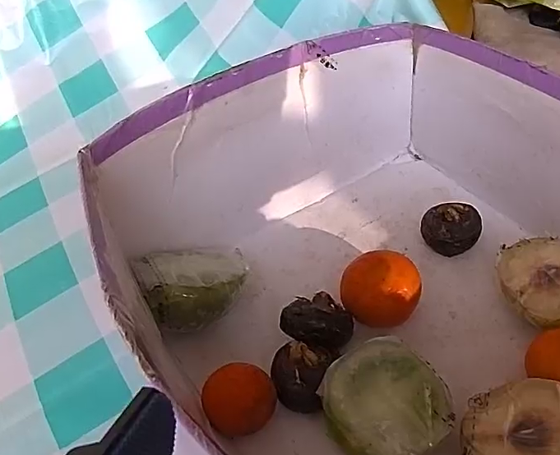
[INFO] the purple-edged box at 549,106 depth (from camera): 26.6 cm
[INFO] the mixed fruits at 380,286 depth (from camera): 26.4 cm
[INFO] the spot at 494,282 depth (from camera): 29.5 cm
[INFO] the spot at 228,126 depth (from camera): 30.1 cm
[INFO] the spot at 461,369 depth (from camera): 25.6 cm
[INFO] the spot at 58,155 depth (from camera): 46.6 cm
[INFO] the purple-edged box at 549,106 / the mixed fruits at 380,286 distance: 14.9 cm
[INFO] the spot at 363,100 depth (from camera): 34.7 cm
